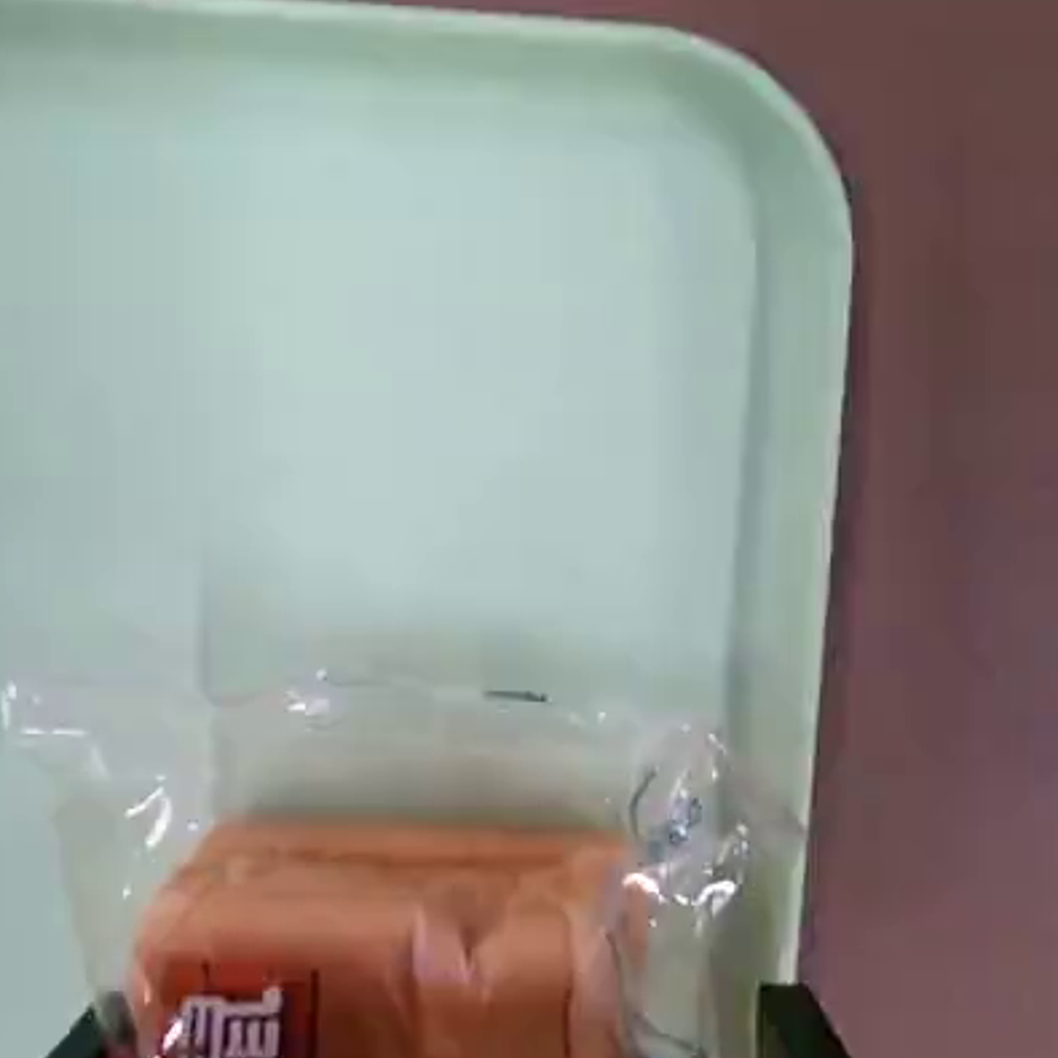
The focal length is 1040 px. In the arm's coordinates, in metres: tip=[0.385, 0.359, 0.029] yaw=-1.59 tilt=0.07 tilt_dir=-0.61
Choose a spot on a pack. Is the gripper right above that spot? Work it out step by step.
Pack: at (413, 1029)
Where the gripper would land: (465, 994)
Error right in the picture ≈ -0.006 m
Error up in the picture ≈ 0.006 m, ignoring height (the point only appears below the landing spot because of the viewpoint)
Picture right, in the arm's axes = (cos(yaw), sin(yaw)) = (cos(-1.59), sin(-1.59)) = (-0.019, -1.000)
Picture up, in the arm's axes = (-sin(yaw), cos(yaw)) = (1.000, -0.019)
Move = error right * picture right + error up * picture up = -0.006 * (-0.019, -1.000) + 0.006 * (1.000, -0.019) = (0.006, 0.006) m
Goal = tip + move = (0.385, 0.359) + (0.006, 0.006) = (0.391, 0.365) m
Length of the move = sqrt(0.006^2 + 0.006^2) = 0.008 m
Lined up (within 0.02 m)? 0.008 < 0.02, so yes
